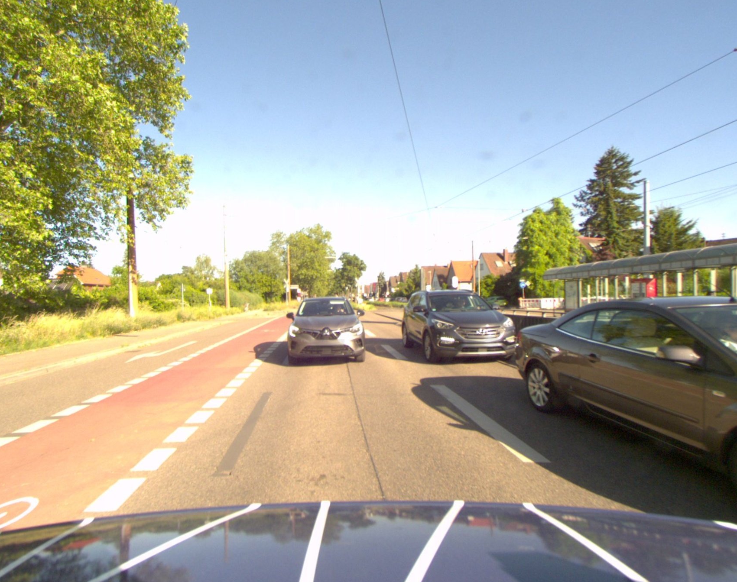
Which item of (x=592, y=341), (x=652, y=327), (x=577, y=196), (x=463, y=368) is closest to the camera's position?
(x=652, y=327)

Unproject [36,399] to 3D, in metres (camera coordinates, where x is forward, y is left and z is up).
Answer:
(6.50, 6.08, -1.99)

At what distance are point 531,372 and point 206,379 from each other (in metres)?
6.22

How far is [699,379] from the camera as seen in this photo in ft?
10.3

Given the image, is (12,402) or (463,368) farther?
(463,368)

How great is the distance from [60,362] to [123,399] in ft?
17.4

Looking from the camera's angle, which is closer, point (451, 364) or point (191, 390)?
point (191, 390)

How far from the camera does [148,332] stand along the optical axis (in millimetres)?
17956

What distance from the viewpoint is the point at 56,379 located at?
8155mm

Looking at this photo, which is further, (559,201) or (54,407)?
(559,201)

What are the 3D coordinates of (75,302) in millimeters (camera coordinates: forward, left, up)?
(31961, 25891, -996)

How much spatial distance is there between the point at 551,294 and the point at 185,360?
45750 mm

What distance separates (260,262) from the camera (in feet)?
222

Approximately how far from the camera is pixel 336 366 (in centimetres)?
930

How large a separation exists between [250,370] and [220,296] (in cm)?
3519

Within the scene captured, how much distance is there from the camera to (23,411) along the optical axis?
5.76 metres

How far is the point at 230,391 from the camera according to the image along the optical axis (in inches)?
275

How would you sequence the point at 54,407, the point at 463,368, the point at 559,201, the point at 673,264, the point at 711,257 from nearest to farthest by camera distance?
the point at 54,407 → the point at 463,368 → the point at 711,257 → the point at 673,264 → the point at 559,201

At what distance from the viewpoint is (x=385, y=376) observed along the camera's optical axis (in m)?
8.14

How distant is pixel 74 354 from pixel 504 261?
253 feet

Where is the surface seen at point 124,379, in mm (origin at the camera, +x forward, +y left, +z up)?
(8151, 5468, -1963)

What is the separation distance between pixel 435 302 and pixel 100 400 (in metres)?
7.67

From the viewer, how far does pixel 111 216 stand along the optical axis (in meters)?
15.2
